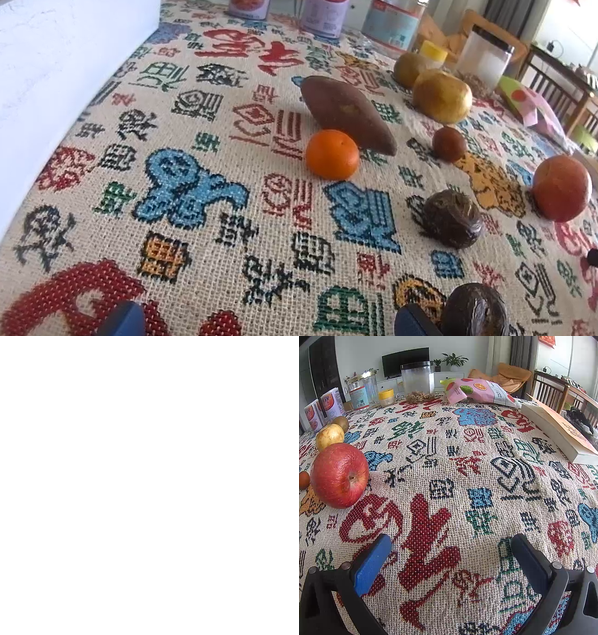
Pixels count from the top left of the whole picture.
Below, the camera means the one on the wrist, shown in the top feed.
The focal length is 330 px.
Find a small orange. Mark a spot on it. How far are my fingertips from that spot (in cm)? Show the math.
Where the fingertips would meet: at (267, 299), depth ≈ 13.1 cm
Small orange: at (332, 154), depth ≈ 18.1 cm
Forward = object depth - fingertip depth = 18.1 - 13.1 = 5.0 cm
Right of the fingertips ≈ 3.7 cm
Down from the fingertips ≈ -6.8 cm
Straight-line distance = sqrt(forward^2 + right^2 + down^2) = sqrt(5.0^2 + 3.7^2 + (-6.8)^2) = 9.2 cm
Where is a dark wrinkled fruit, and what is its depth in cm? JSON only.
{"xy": [475, 328], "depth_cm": 11.2}
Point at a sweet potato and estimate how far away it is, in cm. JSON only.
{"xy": [347, 114], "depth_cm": 20.7}
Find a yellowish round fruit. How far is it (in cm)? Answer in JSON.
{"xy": [442, 95], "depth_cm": 28.0}
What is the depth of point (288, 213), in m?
0.169
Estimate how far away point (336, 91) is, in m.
0.210
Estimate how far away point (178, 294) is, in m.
0.125
